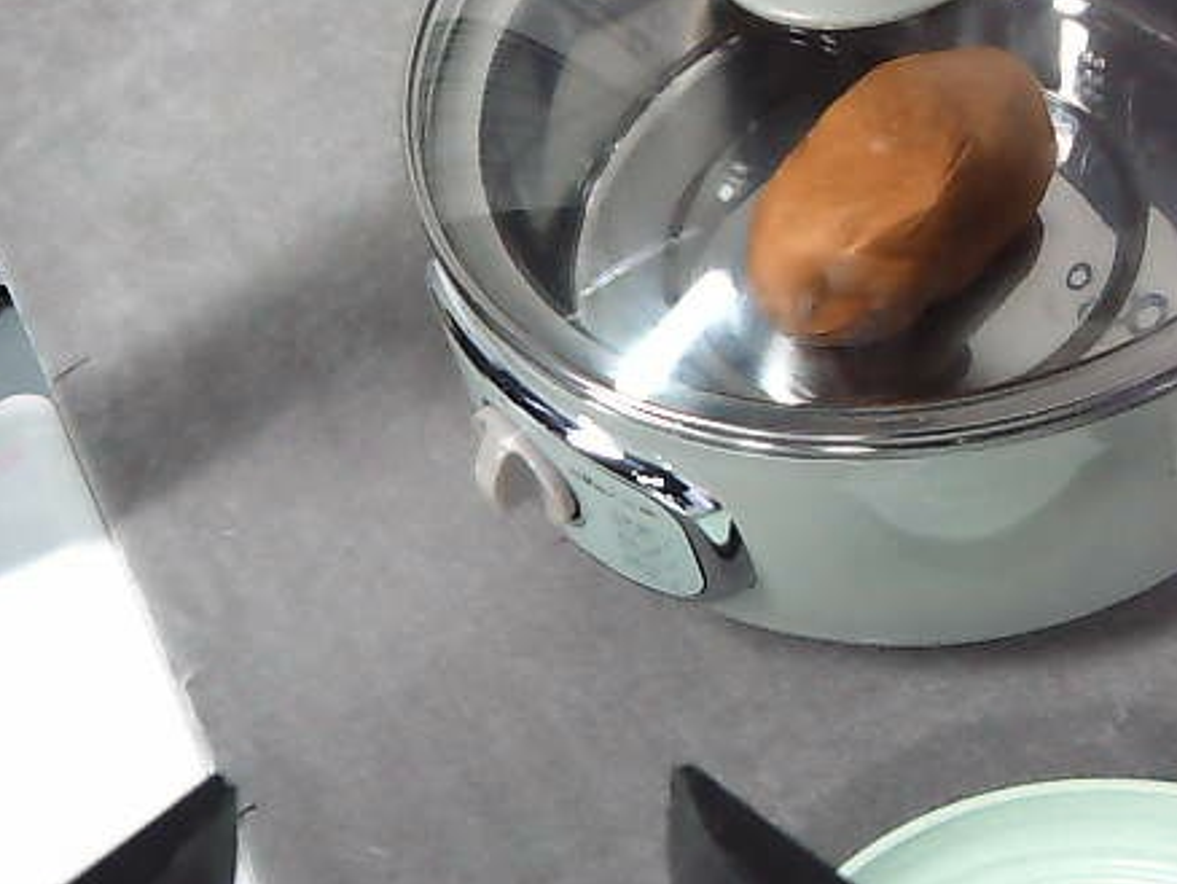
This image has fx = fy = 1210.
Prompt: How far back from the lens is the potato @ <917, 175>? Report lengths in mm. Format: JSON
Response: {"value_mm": 305}

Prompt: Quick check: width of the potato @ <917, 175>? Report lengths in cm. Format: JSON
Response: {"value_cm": 6.0}

